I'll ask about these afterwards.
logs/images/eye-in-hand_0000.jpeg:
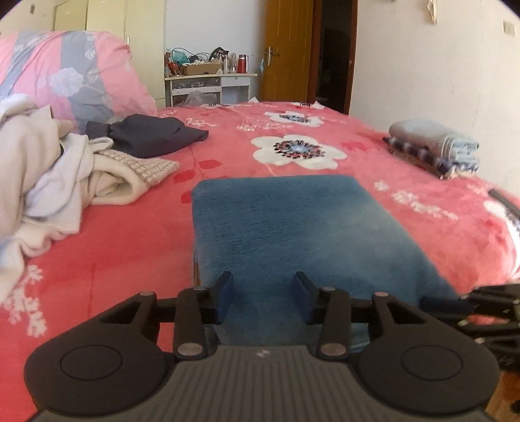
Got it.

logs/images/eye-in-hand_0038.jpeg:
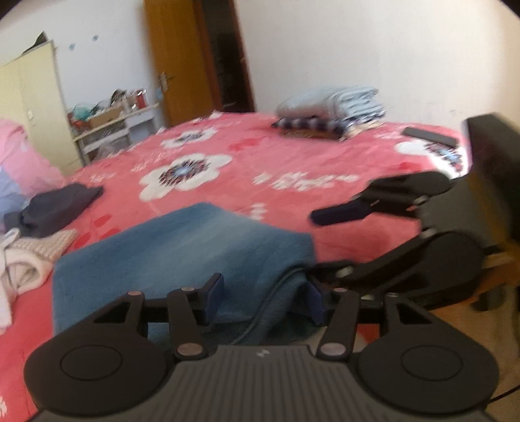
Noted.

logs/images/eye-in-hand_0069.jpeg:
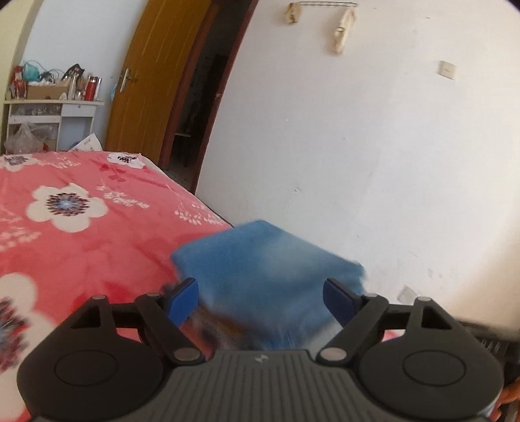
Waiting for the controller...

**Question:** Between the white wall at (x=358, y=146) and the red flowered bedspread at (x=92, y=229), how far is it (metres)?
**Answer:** Taking depth into account, the red flowered bedspread at (x=92, y=229) and the white wall at (x=358, y=146) are 1.141 metres apart.

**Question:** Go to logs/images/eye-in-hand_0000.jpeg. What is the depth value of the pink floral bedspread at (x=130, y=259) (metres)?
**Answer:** The pink floral bedspread at (x=130, y=259) is at a depth of 0.251 metres.

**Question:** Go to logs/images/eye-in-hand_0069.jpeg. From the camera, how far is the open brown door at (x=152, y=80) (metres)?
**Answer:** Measured from the camera, the open brown door at (x=152, y=80) is 1.807 metres away.

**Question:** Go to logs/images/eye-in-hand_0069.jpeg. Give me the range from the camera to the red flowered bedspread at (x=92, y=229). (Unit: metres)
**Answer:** The estimated depth of the red flowered bedspread at (x=92, y=229) from the camera is 0.435 metres.

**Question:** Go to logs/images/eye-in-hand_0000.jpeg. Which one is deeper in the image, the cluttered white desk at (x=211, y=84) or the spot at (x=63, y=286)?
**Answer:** Given the spot at (x=63, y=286) and the cluttered white desk at (x=211, y=84), the farther one from the lens is the cluttered white desk at (x=211, y=84).

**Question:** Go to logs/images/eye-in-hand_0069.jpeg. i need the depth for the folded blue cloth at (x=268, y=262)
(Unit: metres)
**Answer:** Looking through the camera, the folded blue cloth at (x=268, y=262) is about 0.272 metres away.

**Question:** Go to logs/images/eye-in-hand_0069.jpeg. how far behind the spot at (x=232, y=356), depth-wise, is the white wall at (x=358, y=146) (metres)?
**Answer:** The additional distance from the camera to the white wall at (x=358, y=146), beyond the spot at (x=232, y=356), is 1.070 metres.

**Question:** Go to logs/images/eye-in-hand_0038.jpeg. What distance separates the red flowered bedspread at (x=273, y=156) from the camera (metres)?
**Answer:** The red flowered bedspread at (x=273, y=156) appears at a camera distance of 0.548 metres.

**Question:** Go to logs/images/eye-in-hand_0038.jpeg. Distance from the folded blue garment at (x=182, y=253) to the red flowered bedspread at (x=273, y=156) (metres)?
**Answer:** The folded blue garment at (x=182, y=253) lies at a distance from the red flowered bedspread at (x=273, y=156) of about 0.396 metres.

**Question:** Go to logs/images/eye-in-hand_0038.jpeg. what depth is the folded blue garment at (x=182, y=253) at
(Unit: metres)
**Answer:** The folded blue garment at (x=182, y=253) lies at roughly 0.210 metres from the camera.

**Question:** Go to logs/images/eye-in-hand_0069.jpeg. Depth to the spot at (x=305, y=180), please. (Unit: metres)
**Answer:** Relative to the camera, the spot at (x=305, y=180) sits at a depth of 1.341 metres.

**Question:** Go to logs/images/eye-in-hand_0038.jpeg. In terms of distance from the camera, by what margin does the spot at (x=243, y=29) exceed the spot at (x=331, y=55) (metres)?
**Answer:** With the spot at (x=331, y=55) set to zero depth, the spot at (x=243, y=29) sits at 0.373 metres.

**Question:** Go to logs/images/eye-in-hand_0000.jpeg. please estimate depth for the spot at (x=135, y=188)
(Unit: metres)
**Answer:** The spot at (x=135, y=188) has a depth from the camera of 0.352 metres.

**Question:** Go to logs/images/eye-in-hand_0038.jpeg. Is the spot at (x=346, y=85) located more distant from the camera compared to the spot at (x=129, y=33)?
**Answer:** No.

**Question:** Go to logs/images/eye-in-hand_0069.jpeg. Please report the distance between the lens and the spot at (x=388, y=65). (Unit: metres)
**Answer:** Relative to the camera, the spot at (x=388, y=65) sits at a depth of 0.962 metres.

